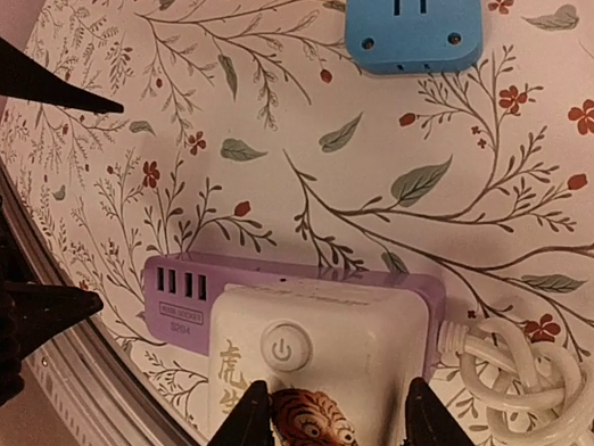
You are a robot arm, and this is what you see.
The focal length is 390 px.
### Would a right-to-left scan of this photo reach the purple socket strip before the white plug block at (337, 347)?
No.

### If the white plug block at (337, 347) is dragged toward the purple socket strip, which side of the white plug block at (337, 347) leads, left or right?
Left.

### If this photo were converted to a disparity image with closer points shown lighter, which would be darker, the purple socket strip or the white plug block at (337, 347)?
The purple socket strip.

